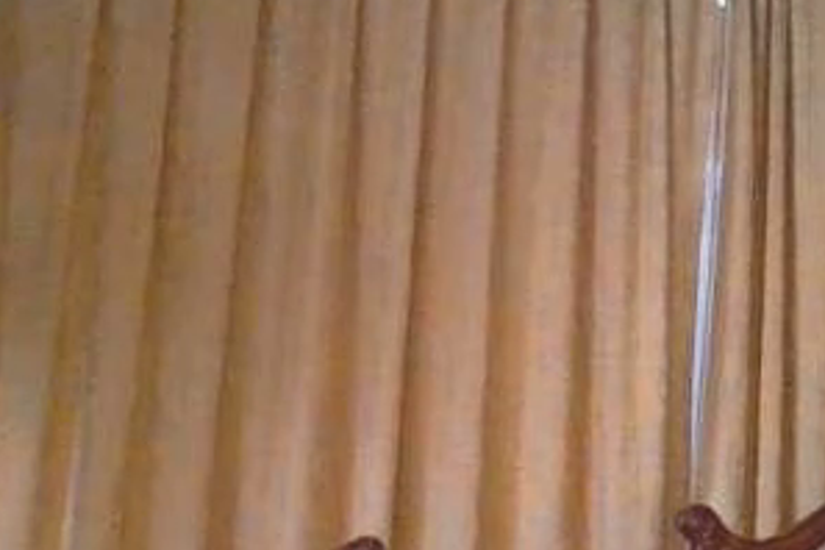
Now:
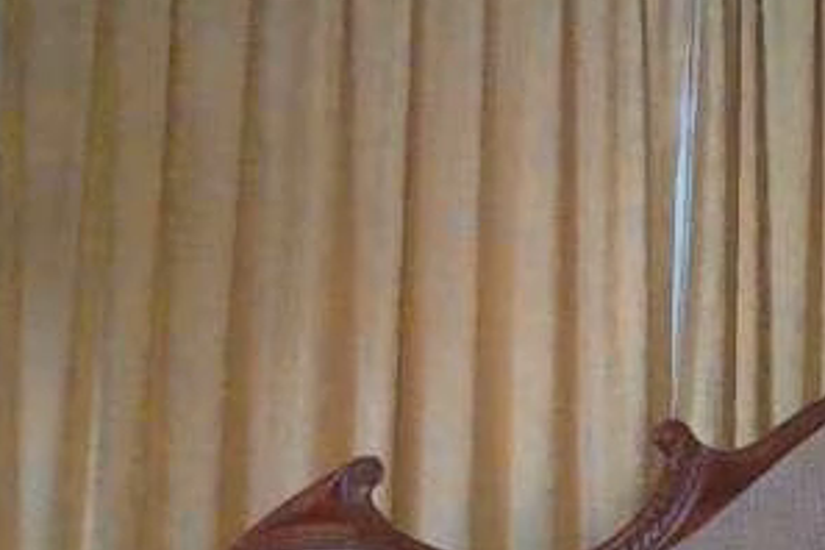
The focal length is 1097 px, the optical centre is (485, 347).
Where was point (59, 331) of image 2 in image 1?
[37, 386]
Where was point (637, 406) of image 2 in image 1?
[654, 487]
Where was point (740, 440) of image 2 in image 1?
[763, 527]
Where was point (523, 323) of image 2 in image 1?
[534, 391]
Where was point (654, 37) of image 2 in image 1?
[679, 93]
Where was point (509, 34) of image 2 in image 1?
[528, 85]
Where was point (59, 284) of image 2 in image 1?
[40, 336]
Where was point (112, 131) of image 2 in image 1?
[103, 175]
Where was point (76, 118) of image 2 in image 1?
[65, 159]
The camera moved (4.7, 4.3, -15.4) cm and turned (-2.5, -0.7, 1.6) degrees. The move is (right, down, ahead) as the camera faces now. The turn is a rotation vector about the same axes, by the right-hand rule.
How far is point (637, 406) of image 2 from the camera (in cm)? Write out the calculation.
In image 1: (654, 487)
Lens distortion: small
With the camera's turn undone = (654, 487) rotated by (2.5, 0.7, -1.6) degrees = (670, 434)
Shift in x = 670 - 637 = 33 px
Pixels from centre = 670 - 485 = 185 px
Depth = (focal length · move right - pixels from centre · move ahead) / shift = (1097 · 4.7 - 185 · (-15.4)) / 33 = (5155.9 - (-2849)) / 33 = 8004.9 / 33 = 242.6 cm
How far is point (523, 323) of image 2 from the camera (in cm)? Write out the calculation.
In image 1: (534, 391)
Lens distortion: small
With the camera's turn undone = (534, 391) rotated by (2.5, 0.7, -1.6) degrees = (548, 342)
Shift in x = 548 - 523 = 25 px
Pixels from centre = 548 - 485 = 63 px
Depth = (focal length · move right - pixels from centre · move ahead) / shift = (1097 · 4.7 - 63 · (-15.4)) / 25 = (5155.9 - (-970.2)) / 25 = 6126.1 / 25 = 245.0 cm
